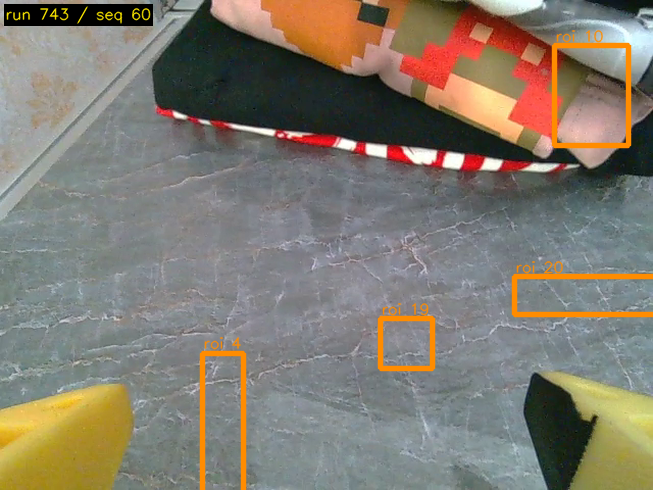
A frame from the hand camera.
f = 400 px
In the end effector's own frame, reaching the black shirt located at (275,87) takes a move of 2.6 centimeters left, 5.6 centimeters up and 14.5 centimeters forward.
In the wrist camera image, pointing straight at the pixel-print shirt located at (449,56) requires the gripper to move up.
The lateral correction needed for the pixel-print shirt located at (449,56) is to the right.
